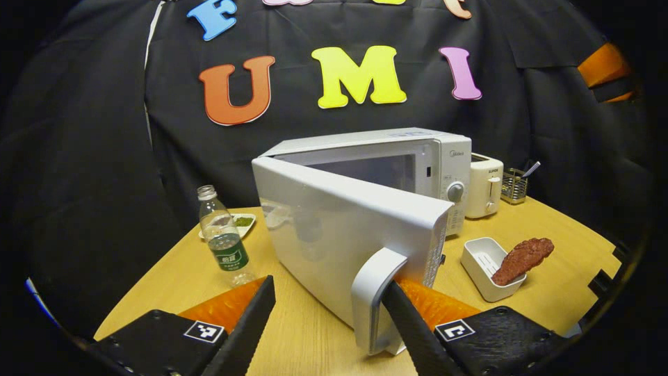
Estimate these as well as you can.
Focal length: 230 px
Q: Can you tell if the spot at (445, 186) is closer to the camera than the spot at (421, 324)?
A: No
Q: Can you tell if the spot at (493, 154) is closer to the camera than the spot at (479, 162)?
A: No
Q: Can you tell if the spot at (314, 346) is closer to the camera than the spot at (160, 135)?
A: Yes
Q: Say how far the spot at (493, 154) is from the spot at (479, 162). Give it in mm. Use a full sentence.
A: The spot at (479, 162) lies at a distance from the spot at (493, 154) of about 489 millimeters.
Q: What's the distance between the spot at (314, 346) and the spot at (439, 69), in mm? Use a full sentence.
A: In the real scene, the spot at (314, 346) and the spot at (439, 69) are separated by 1051 millimeters, point to point.
